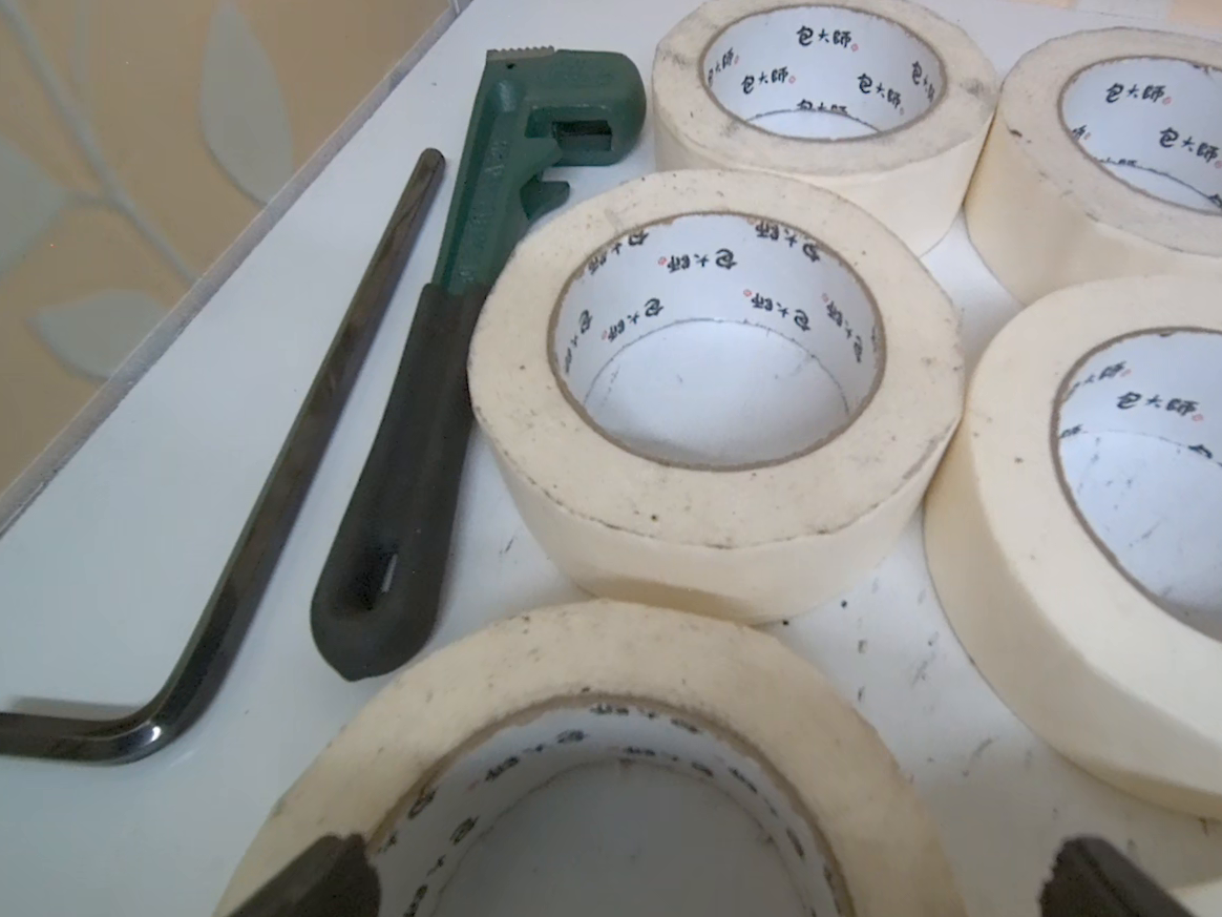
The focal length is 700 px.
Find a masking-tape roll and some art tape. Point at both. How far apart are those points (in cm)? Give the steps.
Masking-tape roll: at (718, 365), depth ≈ 21.3 cm
Art tape: at (578, 684), depth ≈ 12.5 cm
Offset in the image plane ≈ 7.0 cm
Depth offset = 21.3 - 12.5 = 8.8 cm
Total distance = √(offset in the image plane² + depth offset²) = √(7.0² + 8.8²) = 11.2 cm
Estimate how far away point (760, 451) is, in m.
0.195
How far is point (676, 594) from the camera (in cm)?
15.3
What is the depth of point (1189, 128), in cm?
24.9
